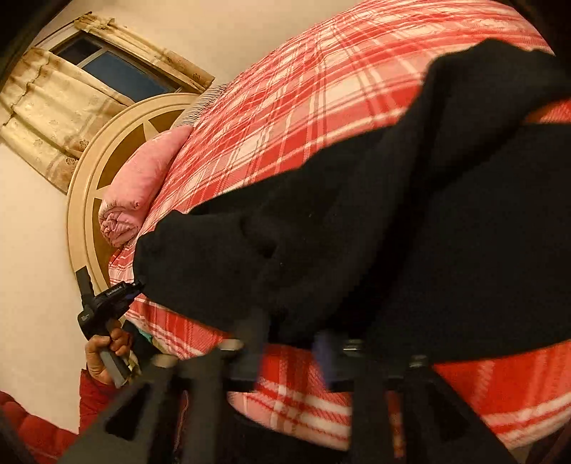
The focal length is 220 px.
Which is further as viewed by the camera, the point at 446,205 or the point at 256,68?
the point at 256,68

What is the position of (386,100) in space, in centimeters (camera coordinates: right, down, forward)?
(8.2, -12.0, 13.9)

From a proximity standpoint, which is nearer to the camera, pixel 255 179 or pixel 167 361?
pixel 167 361

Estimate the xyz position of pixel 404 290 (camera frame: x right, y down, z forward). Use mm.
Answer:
(55, 21, 91)

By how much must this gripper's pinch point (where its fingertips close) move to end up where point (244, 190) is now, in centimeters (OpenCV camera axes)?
(-4.1, -8.9, 7.3)

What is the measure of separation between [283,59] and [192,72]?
54.18 inches

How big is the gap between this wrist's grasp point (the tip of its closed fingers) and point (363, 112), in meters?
0.163

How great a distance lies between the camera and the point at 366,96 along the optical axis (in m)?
0.157

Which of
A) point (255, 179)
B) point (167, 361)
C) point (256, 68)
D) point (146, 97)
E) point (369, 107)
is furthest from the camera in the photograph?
point (146, 97)

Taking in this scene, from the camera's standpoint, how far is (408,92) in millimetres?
126

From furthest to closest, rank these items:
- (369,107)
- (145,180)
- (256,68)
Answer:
(256,68) > (145,180) > (369,107)

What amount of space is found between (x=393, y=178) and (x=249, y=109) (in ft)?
1.430

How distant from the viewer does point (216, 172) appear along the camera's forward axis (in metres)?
0.330

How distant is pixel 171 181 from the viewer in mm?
616

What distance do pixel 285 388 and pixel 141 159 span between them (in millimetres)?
950

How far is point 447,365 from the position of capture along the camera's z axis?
0.068 metres

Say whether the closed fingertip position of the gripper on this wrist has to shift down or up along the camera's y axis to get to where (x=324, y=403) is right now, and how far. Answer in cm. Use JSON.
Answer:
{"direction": "down", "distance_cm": 5.7}

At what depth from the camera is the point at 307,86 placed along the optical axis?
0.261 m

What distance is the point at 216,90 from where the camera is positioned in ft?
3.606

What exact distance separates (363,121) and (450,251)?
123 mm

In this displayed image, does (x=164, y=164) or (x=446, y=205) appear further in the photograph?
(x=164, y=164)

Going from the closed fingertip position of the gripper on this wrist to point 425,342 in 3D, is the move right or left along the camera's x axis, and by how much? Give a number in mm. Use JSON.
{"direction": "right", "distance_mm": 60}

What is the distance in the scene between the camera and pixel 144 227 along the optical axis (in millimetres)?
628

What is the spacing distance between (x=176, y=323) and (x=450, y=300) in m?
0.295

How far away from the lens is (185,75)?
1.284 m

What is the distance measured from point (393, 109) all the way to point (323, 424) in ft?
0.732

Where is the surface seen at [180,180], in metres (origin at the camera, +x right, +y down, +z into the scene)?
(-0.279, -0.171, 0.509)
